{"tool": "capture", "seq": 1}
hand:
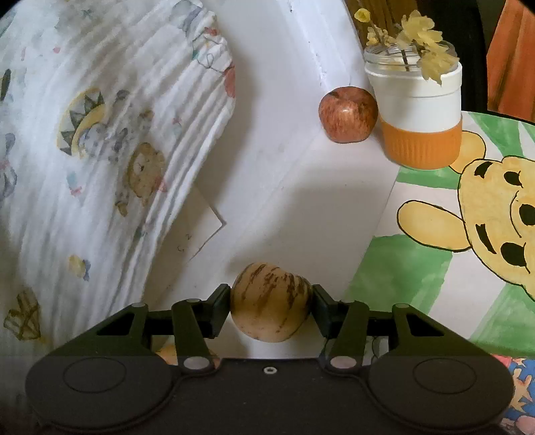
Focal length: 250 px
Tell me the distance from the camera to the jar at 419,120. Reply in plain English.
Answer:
Estimated at 6.0 inches.
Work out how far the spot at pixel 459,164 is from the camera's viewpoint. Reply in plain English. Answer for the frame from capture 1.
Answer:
Around 6.8 inches.
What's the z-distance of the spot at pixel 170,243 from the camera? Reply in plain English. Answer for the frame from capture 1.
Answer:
7.1 inches from the camera.
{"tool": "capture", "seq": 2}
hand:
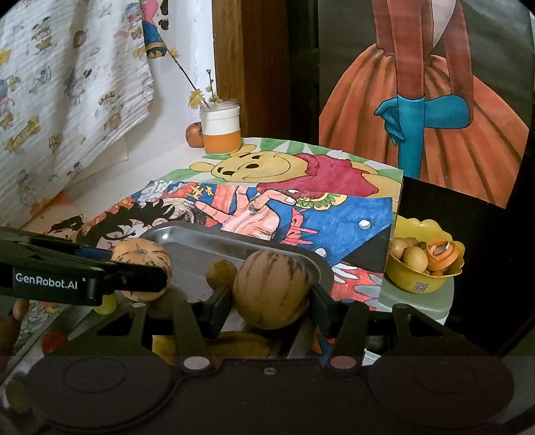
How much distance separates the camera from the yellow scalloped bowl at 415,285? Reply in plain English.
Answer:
Somewhere near 17.8 inches.
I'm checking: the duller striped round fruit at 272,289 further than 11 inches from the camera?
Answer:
No.
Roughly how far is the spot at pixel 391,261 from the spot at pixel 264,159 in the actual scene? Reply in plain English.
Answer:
12.8 inches or so.
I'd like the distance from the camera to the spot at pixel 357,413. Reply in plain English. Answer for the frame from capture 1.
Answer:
That's 1.5 inches.
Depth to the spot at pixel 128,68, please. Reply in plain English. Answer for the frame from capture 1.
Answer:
Roughly 3.9 inches.
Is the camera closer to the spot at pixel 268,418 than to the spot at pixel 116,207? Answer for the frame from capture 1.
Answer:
Yes.
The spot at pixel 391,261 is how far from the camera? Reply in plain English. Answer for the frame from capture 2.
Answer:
About 18.6 inches.
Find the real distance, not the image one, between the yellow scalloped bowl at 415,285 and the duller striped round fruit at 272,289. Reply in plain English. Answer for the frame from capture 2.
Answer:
approx 17.9 inches
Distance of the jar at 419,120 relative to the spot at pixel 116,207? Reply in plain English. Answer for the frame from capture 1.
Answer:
That's roughly 8.4 inches.
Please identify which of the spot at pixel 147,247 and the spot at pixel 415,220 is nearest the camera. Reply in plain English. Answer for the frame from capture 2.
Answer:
The closer one is the spot at pixel 147,247.
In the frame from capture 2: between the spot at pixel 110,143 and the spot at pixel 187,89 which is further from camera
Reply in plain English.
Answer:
The spot at pixel 187,89.
